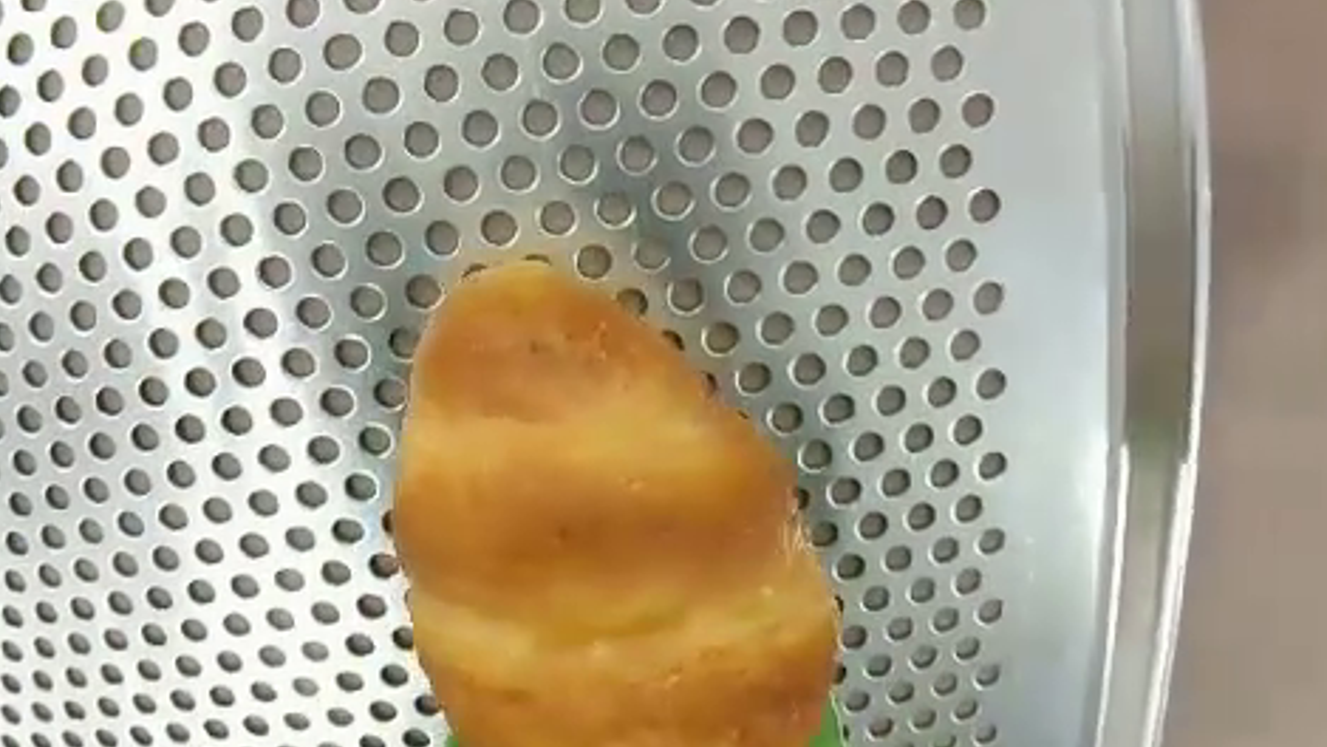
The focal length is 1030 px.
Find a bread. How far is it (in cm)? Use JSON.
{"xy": [623, 604], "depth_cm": 10.4}
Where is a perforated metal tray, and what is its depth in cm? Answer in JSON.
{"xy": [140, 106], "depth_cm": 12.8}
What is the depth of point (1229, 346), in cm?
15.1
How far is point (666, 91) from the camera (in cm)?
13.3
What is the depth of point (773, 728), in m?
0.11
